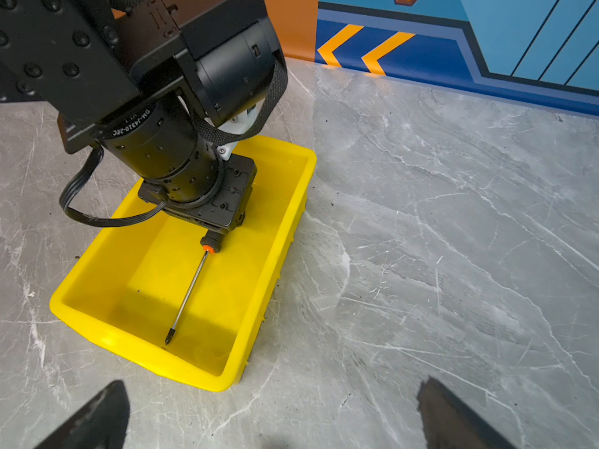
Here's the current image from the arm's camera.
[request] How much distance separates the camera from pixel (288, 422)?
[reply] About 0.264 m from the camera.
[request] How much distance separates the camera from pixel (129, 309)?
[reply] About 0.307 m from the camera.
[request] How much distance separates the camera from pixel (446, 60)?
[reply] About 0.503 m from the camera.
[request] How much distance separates the camera from pixel (266, 428)?
[reply] About 0.261 m from the camera.
[request] How much distance separates the camera from pixel (11, 413)?
[reply] About 0.257 m from the camera.
[request] How much distance separates the camera from pixel (172, 8)?
[reply] About 0.153 m from the camera.
[request] Compute the depth of pixel (404, 50) in camera coordinates.
[reply] Somewhere near 0.512 m.
[request] Quick check: how far is pixel (446, 60) from pixel (288, 422)?
[reply] Roughly 0.540 m in a straight line.
